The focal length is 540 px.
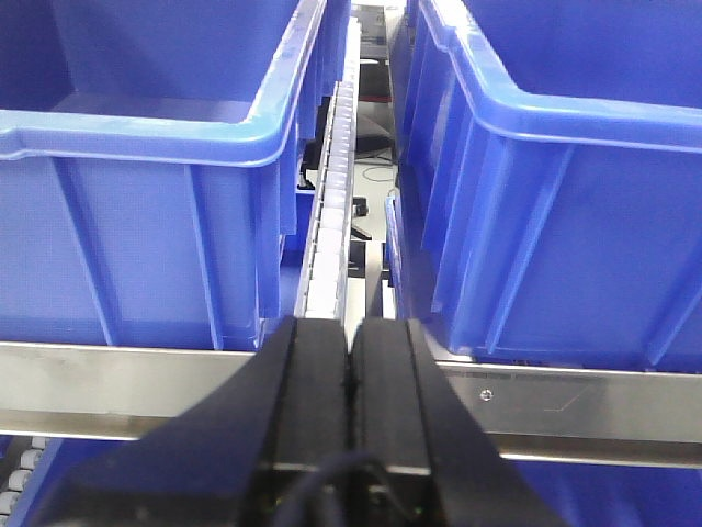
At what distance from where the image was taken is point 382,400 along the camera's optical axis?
0.289 feet

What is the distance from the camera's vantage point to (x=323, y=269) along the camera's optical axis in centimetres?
40.5

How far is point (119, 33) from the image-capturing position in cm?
62.3

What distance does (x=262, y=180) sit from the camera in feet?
0.889

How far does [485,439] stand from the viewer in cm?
7.9

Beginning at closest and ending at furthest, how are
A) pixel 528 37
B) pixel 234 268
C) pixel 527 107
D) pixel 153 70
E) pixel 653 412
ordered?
pixel 527 107
pixel 234 268
pixel 653 412
pixel 528 37
pixel 153 70

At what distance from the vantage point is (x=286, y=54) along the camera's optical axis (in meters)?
0.328

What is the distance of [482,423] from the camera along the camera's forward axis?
0.354 m

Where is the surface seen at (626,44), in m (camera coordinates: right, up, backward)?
(0.282, 0.191, -0.535)

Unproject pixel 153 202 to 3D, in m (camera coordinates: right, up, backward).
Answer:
(-0.091, 0.018, -0.266)

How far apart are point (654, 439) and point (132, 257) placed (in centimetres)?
35.1

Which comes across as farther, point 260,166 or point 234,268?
point 234,268

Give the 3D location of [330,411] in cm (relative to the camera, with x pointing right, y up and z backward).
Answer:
(-0.1, -2.8, -8.7)

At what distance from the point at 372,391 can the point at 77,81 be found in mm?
683

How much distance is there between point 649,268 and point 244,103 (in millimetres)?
512

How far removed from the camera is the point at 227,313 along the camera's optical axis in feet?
1.037

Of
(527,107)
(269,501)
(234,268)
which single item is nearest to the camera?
(269,501)

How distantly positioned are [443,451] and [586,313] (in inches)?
10.76

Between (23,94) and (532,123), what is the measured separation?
21.15 inches

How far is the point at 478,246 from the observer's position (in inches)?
11.34

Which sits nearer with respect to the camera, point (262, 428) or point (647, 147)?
point (262, 428)

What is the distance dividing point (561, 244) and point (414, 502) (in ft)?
0.781

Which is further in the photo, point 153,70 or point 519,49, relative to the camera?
point 153,70
